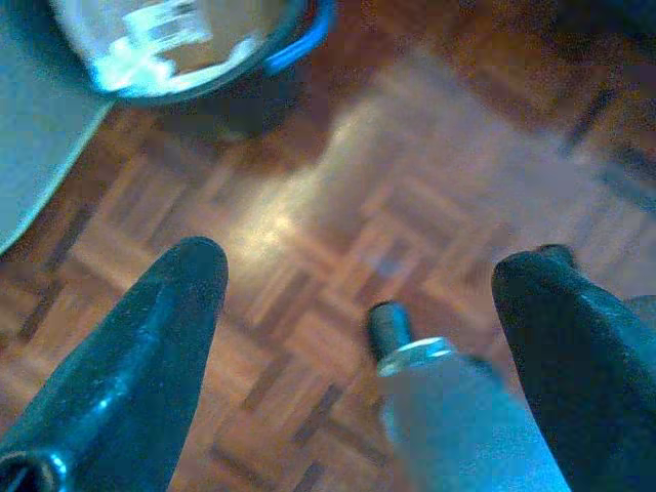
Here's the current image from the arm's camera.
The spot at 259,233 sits 649 mm from the camera.
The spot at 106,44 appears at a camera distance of 451 mm.
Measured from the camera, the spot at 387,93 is 638 mm away.
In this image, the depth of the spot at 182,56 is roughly 509 mm.
